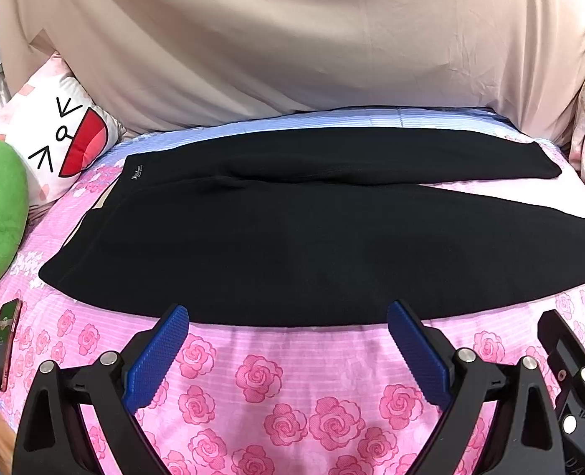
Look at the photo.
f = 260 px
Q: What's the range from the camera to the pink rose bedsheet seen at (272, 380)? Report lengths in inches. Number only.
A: 6
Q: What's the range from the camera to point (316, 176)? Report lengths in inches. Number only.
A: 11
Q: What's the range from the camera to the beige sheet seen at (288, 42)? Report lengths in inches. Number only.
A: 12
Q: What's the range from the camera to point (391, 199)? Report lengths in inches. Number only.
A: 10
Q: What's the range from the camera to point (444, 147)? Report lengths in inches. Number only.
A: 13
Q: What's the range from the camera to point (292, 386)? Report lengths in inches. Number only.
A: 6
